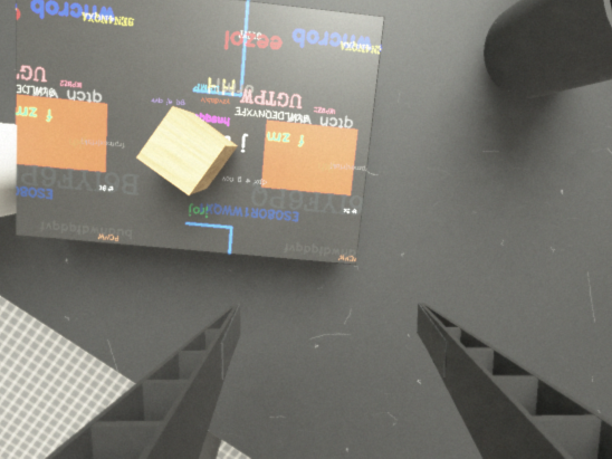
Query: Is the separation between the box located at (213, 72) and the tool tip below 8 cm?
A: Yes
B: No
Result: B: No
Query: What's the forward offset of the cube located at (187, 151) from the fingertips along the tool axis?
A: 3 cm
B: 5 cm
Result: B: 5 cm
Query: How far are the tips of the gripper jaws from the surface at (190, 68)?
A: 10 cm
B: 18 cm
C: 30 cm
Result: B: 18 cm
